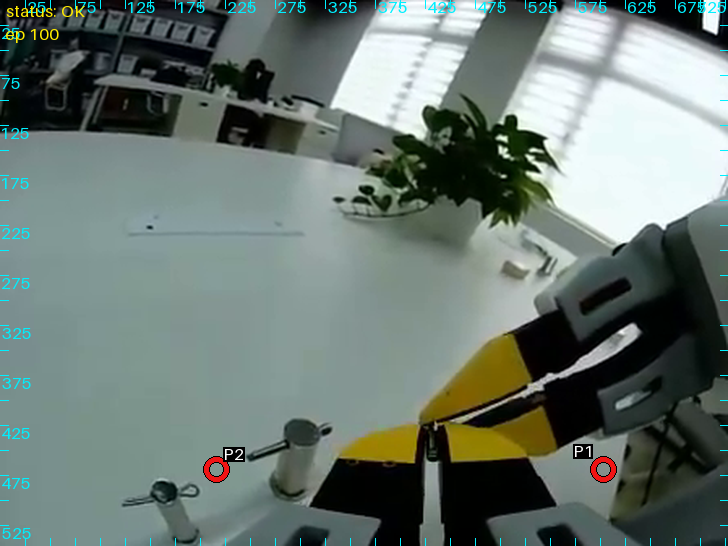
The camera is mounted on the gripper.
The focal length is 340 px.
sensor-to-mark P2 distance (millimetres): 182
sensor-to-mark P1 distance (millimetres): 264
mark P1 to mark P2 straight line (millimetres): 379
